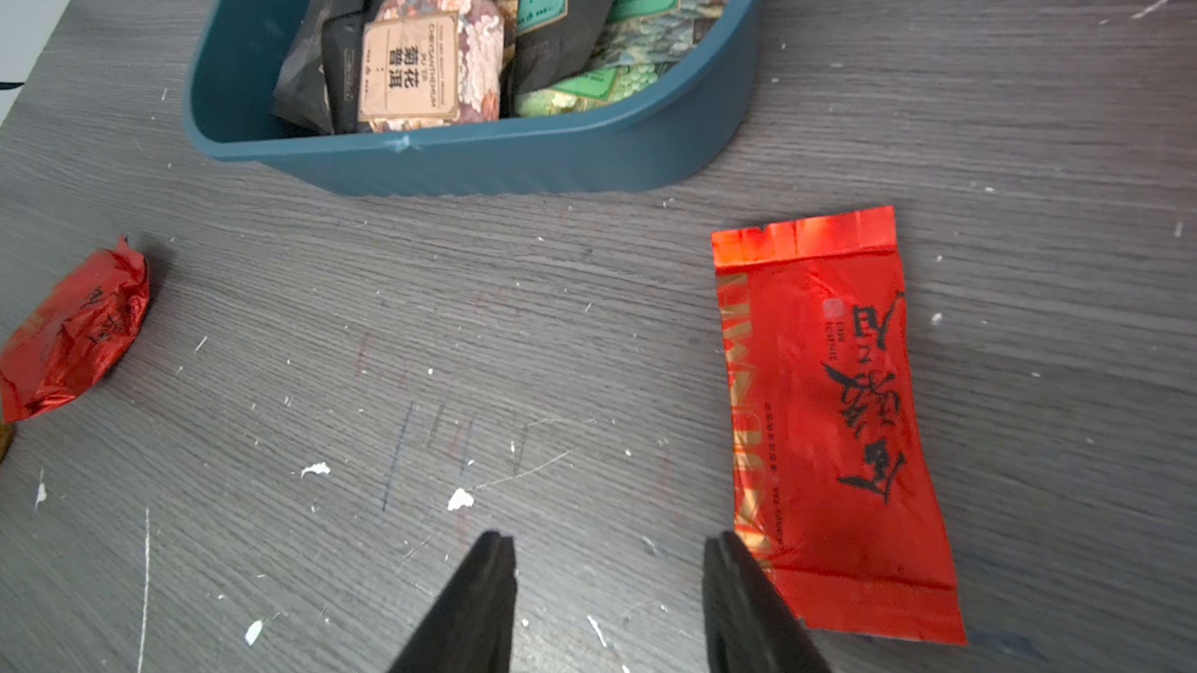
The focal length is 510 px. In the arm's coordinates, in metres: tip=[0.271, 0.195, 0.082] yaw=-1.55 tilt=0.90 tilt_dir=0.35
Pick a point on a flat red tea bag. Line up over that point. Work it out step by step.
Flat red tea bag: pixel (829, 436)
Going straight down, the gripper lands at: (709, 524)
Offset right in the picture ≈ 0.037 m
Offset up in the picture ≈ 0.022 m
Picture right, in the arm's axes = (cos(yaw), sin(yaw)) = (cos(-1.55), sin(-1.55)) = (0.021, -1.000)
Picture up, in the arm's axes = (-sin(yaw), cos(yaw)) = (1.000, 0.021)
Move = offset right * picture right + offset up * picture up = 0.037 * (0.021, -1.000) + 0.022 * (1.000, 0.021) = (0.023, -0.037) m
New position = tip + move = (0.271, 0.195) + (0.023, -0.037) = (0.294, 0.158) m
Distance to move = sqrt(0.023^2 + (-0.037)^2) = 0.044 m
Lined up to begin with (within 0.02 m)? 0.044 >= 0.02, so no
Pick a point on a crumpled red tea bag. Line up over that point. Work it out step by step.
Crumpled red tea bag: pixel (72, 334)
Going straight down, the gripper lands at: (709, 524)
Offset right in the picture ≈ -0.327 m
Offset up in the picture ≈ 0.077 m
Picture right, in the arm's axes = (cos(yaw), sin(yaw)) = (cos(-1.55), sin(-1.55)) = (0.021, -1.000)
Picture up, in the arm's axes = (-sin(yaw), cos(yaw)) = (1.000, 0.021)
Move = offset right * picture right + offset up * picture up = -0.327 * (0.021, -1.000) + 0.077 * (1.000, 0.021) = (0.070, 0.329) m
New position = tip + move = (0.271, 0.195) + (0.070, 0.329) = (0.341, 0.524) m
Distance to move = sqrt(0.070^2 + 0.329^2) = 0.336 m
Lined up to begin with (within 0.02 m)? 0.336 >= 0.02, so no
